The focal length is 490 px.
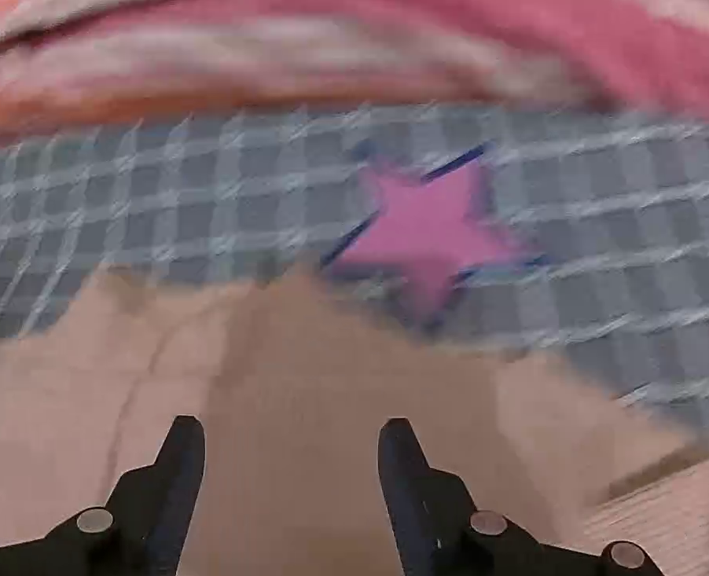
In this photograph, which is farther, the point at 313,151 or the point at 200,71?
the point at 200,71

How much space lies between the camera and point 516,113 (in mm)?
274

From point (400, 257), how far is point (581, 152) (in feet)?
0.416

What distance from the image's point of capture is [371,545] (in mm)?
148

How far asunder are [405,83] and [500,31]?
0.245 feet

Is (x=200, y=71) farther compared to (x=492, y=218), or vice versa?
(x=200, y=71)

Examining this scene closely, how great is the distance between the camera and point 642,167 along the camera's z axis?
0.242 m

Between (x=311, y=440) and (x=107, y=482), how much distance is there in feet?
0.289

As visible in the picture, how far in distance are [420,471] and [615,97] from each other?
0.275 meters

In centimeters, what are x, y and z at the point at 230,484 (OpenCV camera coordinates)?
(-4.5, 7.4, 16.8)

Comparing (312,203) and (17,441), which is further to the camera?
(312,203)

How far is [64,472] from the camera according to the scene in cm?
17.3

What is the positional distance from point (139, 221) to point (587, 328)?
27.1cm

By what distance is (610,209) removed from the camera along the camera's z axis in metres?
0.243

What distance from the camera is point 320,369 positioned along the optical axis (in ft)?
0.662

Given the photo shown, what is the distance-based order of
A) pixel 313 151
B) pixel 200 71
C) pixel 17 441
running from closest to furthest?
1. pixel 17 441
2. pixel 313 151
3. pixel 200 71

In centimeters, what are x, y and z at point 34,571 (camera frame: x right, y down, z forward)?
(-5.3, 4.8, 5.8)

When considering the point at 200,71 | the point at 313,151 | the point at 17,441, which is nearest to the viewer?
the point at 17,441

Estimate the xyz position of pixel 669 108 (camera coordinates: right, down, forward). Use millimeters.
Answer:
(203, -113, 246)

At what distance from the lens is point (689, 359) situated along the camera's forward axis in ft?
0.616

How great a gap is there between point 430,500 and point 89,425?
0.172 m

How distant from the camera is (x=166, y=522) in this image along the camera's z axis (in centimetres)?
7.6

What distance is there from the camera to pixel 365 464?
0.171 m
